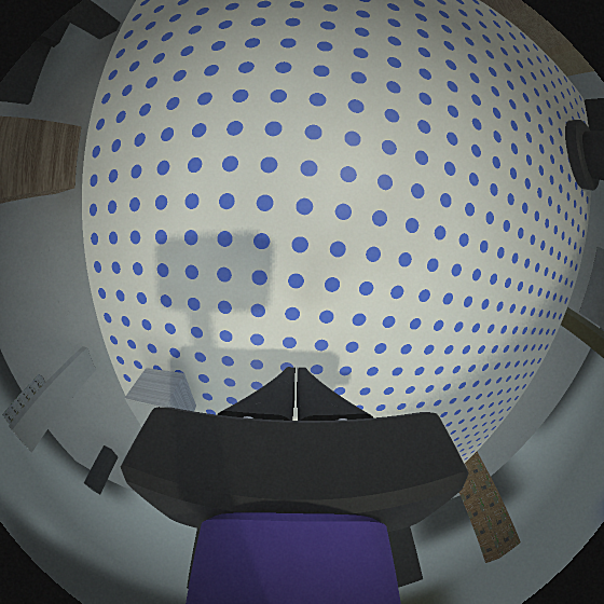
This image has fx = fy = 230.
Operator: I want to know how far the block at [159, 393] is from the camera. Use a full sentence.
Robot: The distance between the camera and the block at [159, 393] comes out to 6.1 inches.
Operator: I want to know how far point [558, 293] is from the camera. Use a full sentence.
Robot: The distance between the camera and point [558, 293] comes out to 6.3 inches.
Operator: I want to know how far point [170, 120] is from the camera. Use a full sentence.
Robot: The distance between the camera and point [170, 120] comes out to 4.0 inches.
Operator: I want to know how far point [372, 274] is from the camera. Use a full sentence.
Robot: The distance between the camera and point [372, 274] comes out to 5.9 inches.
Operator: I want to know how far point [457, 318] is from the camera. Use a full sentence.
Robot: The distance between the camera and point [457, 318] comes out to 6.6 inches.
